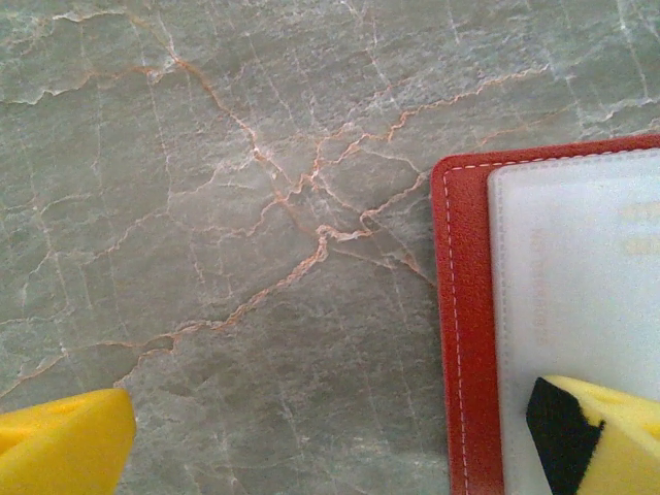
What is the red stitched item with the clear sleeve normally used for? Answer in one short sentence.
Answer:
It looks like a holder for keeping cards or documents in.
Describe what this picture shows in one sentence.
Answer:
A red stitched holder with a cloudy clear sleeve lies on a grey-green veined surface, with yellow gripper fingers at the bottom corners, the right one partly black.
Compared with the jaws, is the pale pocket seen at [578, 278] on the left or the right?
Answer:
right
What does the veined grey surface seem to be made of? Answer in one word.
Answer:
Stone
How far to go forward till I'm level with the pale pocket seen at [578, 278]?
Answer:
approx. 1.3cm
